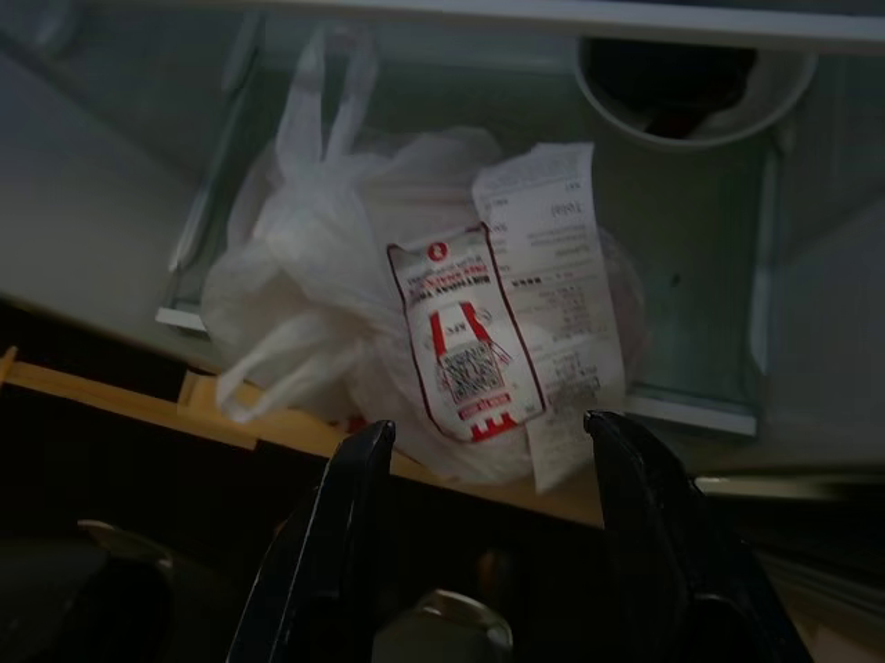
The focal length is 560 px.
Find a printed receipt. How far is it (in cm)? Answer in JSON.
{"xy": [533, 199], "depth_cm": 26.5}
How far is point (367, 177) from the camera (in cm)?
28.1
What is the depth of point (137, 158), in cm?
40.3
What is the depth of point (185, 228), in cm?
46.3
